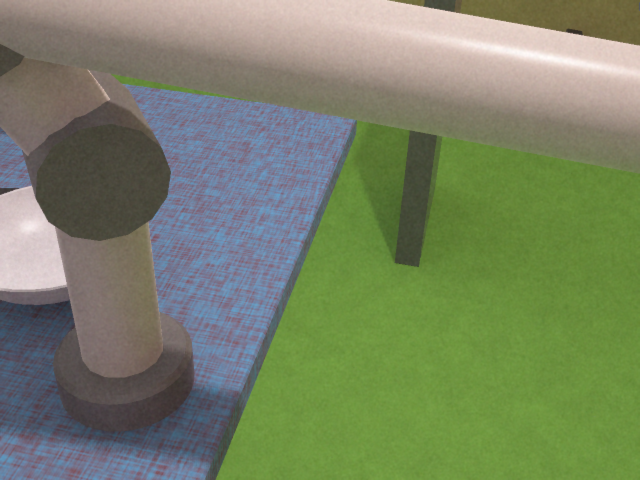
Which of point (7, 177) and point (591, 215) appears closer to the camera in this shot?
point (7, 177)

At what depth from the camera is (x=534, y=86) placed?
32.8 cm

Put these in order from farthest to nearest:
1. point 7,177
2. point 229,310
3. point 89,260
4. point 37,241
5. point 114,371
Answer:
point 7,177
point 37,241
point 229,310
point 114,371
point 89,260

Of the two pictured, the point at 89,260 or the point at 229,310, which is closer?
the point at 89,260

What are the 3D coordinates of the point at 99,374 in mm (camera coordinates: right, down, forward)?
(-149, 91, 523)

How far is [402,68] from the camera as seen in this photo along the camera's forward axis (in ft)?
1.088

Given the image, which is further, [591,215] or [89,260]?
[591,215]

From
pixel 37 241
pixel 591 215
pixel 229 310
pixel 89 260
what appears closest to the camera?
pixel 89 260

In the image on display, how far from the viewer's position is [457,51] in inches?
13.00

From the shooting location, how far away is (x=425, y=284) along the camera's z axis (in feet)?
7.070

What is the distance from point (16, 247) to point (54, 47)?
1.210 ft

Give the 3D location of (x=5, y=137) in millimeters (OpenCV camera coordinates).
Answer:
(-347, -113, 851)

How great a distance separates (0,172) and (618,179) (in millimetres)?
2305

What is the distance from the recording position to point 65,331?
1.989 feet

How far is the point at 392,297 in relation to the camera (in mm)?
2105

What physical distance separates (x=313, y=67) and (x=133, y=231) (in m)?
0.183

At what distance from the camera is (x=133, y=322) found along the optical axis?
499 mm

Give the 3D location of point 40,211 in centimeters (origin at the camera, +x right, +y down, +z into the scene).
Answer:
(-25.3, -2.6, 69.8)

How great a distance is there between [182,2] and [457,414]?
1571mm

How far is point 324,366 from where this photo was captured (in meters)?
1.885

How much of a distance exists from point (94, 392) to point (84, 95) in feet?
0.675

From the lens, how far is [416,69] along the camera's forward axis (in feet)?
1.086

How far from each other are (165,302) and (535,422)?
4.387 feet
